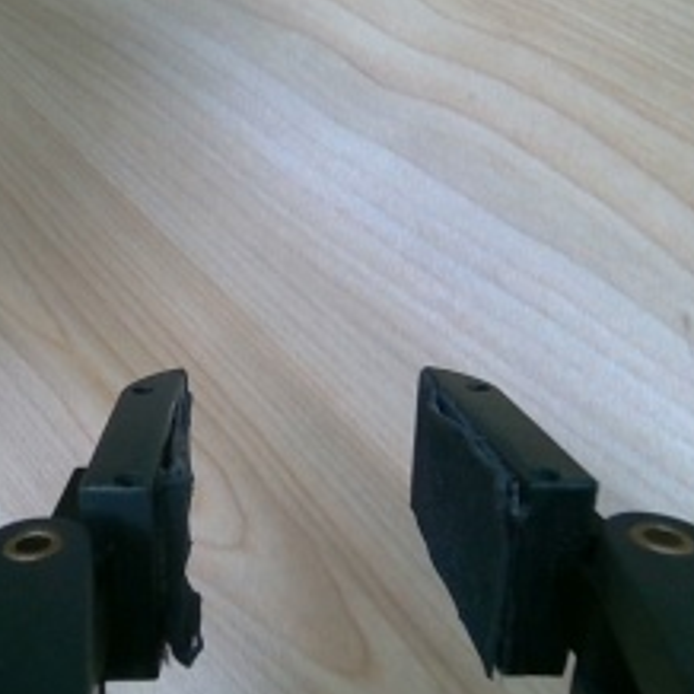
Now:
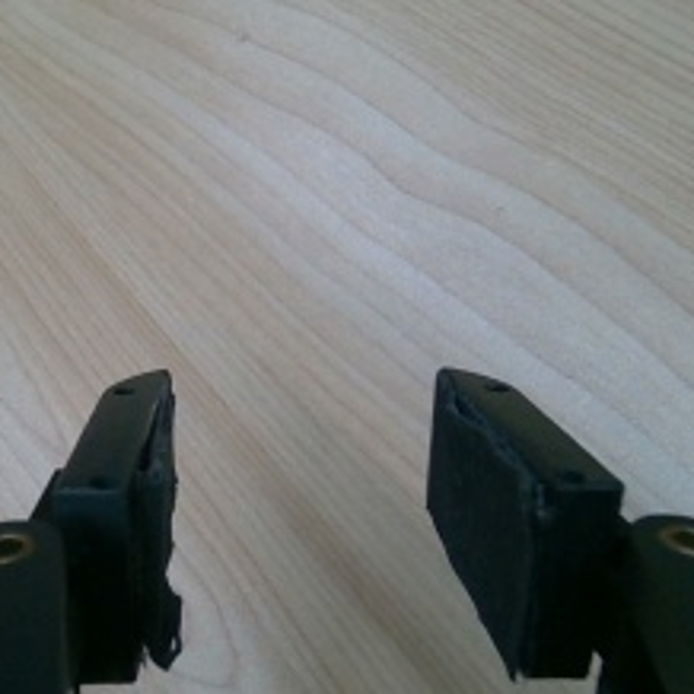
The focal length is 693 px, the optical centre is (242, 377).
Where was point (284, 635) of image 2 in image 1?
[291, 496]
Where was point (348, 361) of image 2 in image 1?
[337, 244]
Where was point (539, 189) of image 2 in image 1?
[510, 76]
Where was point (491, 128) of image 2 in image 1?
[462, 23]
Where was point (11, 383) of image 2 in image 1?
[11, 287]
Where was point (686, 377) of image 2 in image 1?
[654, 237]
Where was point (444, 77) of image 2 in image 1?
out of view
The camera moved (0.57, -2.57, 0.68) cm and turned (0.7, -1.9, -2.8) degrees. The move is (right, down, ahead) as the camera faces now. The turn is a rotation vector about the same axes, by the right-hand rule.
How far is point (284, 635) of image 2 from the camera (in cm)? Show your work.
In image 1: (291, 496)
Lens distortion: small
With the camera's turn undone = (291, 496) rotated by (-0.7, 1.9, 2.8) degrees = (308, 508)
Disparity in y = 508 - 635 = -127 px
Pixels from centre = 508 - 377 = 131 px
Depth = (focal length * move down - pixels from centre * move ahead) / disparity = (693 * (-2.57) - 131 * 0.68) / (-127) = (-1781.01 - 89.08) / (-127) = -1870.09 / (-127) = 14.7 cm
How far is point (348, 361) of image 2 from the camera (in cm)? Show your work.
In image 1: (337, 244)
Lens distortion: small
With the camera's turn undone = (337, 244) rotated by (-0.7, 1.9, 2.8) degrees = (366, 257)
Disparity in y = 257 - 361 = -104 px
Pixels from centre = 257 - 377 = -120 px
Depth = (focal length * move down - pixels from centre * move ahead) / disparity = (693 * (-2.57) - (-120) * 0.68) / (-104) = (-1781.01 - (-81.6)) / (-104) = -1699.41 / (-104) = 16.3 cm
